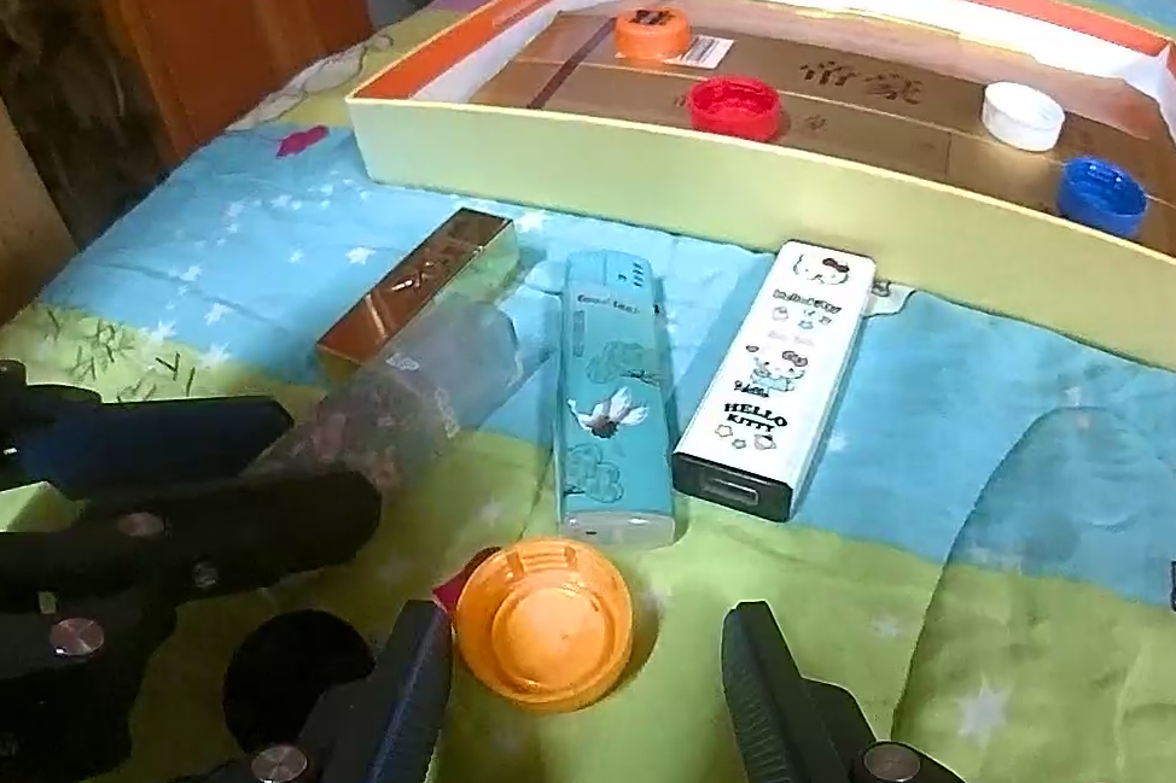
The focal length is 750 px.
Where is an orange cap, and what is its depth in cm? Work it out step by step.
Location: (542, 621)
Edge pixels: (543, 539), (543, 711)
Apparent size = 711 - 539 = 172 px
Real size ≈ 3.0 cm
Depth = focal length · real size / apparent size = 750 · 3.0 / 172 = 13.1 cm
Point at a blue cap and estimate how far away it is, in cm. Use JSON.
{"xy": [1099, 197], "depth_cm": 19.1}
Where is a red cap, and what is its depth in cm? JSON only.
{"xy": [743, 110], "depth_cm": 23.1}
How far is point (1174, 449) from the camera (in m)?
0.139
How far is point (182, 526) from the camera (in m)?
0.100
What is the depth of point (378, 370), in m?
0.156
